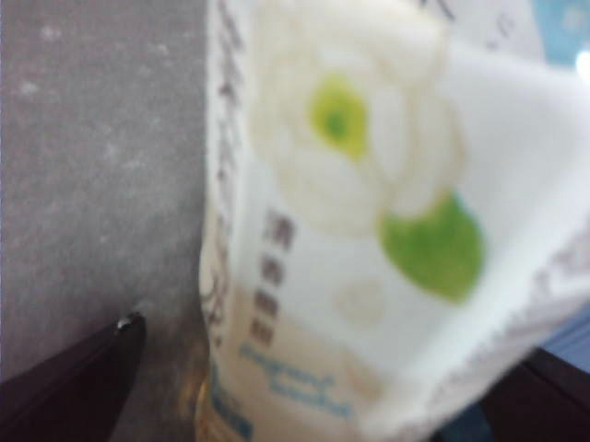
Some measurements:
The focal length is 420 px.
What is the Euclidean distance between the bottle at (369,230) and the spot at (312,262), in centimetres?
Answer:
1.8 cm.
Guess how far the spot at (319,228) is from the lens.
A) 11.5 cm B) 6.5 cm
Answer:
A
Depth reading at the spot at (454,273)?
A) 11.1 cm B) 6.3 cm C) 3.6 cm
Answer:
A
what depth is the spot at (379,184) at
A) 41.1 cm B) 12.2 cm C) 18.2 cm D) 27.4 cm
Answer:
B
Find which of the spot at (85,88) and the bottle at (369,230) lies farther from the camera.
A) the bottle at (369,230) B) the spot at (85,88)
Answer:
B
